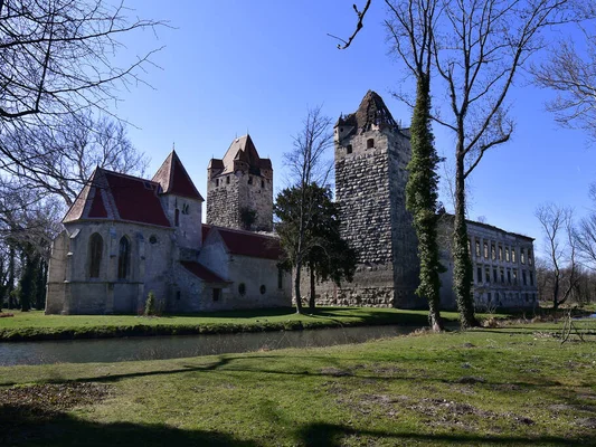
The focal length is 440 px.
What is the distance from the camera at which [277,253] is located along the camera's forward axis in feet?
127

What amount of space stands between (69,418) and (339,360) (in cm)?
509

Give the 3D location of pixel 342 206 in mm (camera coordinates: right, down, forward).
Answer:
(3858, -1492, 37479)

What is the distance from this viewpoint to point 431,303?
16.6 metres

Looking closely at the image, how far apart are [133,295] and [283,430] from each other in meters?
28.3

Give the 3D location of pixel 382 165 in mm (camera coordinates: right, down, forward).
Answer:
(6953, -4705, 35527)

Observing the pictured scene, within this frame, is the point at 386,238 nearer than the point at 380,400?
No

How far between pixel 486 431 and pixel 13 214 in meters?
5.45

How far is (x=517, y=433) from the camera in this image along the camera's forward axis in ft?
14.0

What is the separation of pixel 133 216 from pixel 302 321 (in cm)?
1533

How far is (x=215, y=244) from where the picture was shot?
35.5 meters

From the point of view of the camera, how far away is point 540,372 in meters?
7.13

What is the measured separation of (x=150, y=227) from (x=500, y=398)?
29995 mm

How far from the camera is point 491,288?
152ft

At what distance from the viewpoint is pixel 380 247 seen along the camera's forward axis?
3457 centimetres

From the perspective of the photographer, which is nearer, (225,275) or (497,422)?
(497,422)

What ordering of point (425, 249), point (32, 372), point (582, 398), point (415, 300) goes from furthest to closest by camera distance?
point (415, 300), point (425, 249), point (32, 372), point (582, 398)

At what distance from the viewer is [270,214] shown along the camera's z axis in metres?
55.8

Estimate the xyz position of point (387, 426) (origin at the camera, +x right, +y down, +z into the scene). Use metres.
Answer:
(0.94, 2.14, 4.58)

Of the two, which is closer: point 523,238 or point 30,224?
point 30,224

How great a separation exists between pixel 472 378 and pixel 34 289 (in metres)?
48.3

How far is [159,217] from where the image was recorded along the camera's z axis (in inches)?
1320

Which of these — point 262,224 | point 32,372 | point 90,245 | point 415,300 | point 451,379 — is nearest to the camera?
point 451,379
